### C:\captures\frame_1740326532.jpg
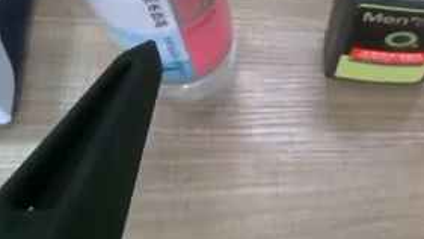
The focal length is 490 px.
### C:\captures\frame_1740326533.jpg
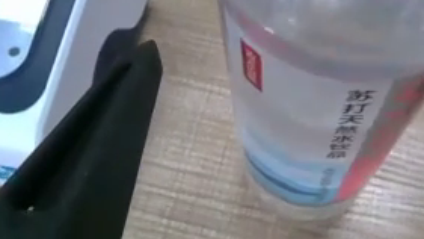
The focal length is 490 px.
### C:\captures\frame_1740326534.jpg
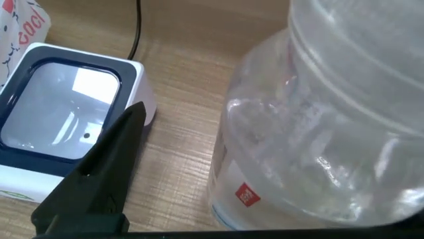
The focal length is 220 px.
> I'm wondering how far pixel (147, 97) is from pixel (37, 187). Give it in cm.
10.3cm
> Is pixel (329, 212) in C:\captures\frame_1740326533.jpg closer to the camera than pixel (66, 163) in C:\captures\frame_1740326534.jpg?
No
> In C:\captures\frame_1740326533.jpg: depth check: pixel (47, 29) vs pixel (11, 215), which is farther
Pixel (47, 29)
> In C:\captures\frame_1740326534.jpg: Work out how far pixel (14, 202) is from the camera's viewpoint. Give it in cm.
17.4cm
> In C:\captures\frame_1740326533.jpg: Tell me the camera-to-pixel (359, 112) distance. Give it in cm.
11.8cm
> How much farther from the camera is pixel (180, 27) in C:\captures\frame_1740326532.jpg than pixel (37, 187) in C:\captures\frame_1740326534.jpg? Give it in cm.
7.3cm
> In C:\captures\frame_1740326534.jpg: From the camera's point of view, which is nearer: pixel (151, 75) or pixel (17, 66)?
Pixel (17, 66)
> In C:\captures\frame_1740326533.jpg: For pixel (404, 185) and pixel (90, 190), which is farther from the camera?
Pixel (404, 185)
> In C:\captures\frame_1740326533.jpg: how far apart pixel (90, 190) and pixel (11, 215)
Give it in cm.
1.2cm
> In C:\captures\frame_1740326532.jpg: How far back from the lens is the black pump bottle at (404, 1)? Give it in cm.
19.4cm
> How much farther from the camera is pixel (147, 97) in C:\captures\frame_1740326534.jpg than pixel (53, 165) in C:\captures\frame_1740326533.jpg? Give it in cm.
10.3cm
